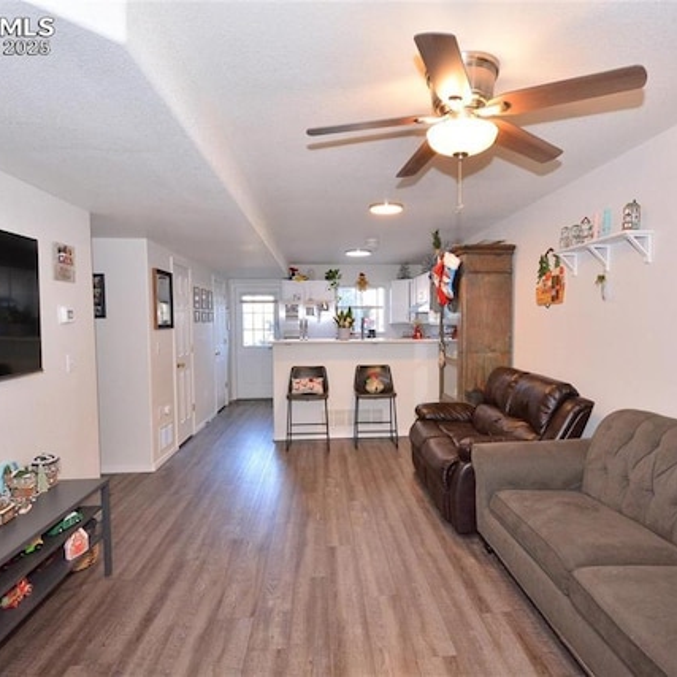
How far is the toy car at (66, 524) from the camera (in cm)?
230.7
